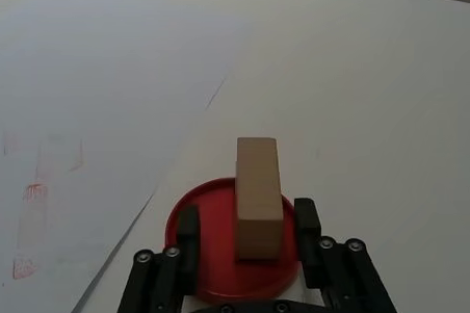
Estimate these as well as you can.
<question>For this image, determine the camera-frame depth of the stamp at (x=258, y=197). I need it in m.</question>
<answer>Somewhere near 0.171 m.</answer>
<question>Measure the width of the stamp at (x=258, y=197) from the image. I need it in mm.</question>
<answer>roughly 19 mm</answer>
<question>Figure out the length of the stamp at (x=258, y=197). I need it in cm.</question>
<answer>About 5.3 cm.</answer>
